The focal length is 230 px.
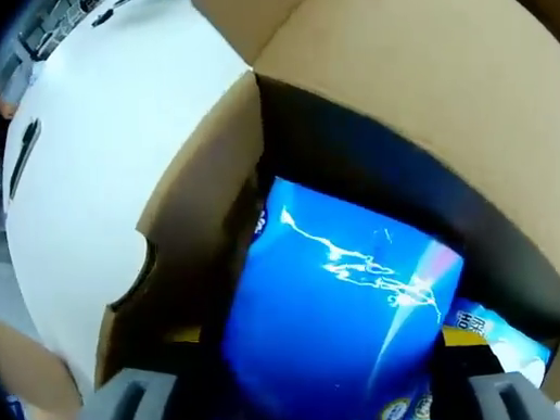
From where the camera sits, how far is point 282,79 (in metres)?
0.064

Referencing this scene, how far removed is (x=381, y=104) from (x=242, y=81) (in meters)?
0.044

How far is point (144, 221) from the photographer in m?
0.057

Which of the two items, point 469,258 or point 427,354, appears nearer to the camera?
point 427,354

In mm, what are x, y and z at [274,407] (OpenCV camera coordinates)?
(-6, 76, 64)

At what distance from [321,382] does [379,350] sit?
0.025 m

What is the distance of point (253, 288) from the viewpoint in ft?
0.261

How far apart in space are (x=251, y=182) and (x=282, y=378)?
0.085 metres

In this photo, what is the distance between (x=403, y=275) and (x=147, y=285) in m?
0.094

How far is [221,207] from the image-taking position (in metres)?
0.092

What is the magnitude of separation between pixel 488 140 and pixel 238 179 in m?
0.096

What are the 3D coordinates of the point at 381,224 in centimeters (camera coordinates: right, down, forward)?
(3.9, 0.5, 8.2)

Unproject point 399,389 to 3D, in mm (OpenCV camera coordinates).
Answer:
(46, 74, 62)

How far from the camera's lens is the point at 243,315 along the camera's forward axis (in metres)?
0.078

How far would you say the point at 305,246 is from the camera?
0.271ft

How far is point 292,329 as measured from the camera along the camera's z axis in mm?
72

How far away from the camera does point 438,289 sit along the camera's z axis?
7.1 centimetres

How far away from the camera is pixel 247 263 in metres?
0.084

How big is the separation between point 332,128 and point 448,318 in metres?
0.119

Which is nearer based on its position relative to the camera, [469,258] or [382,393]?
[382,393]
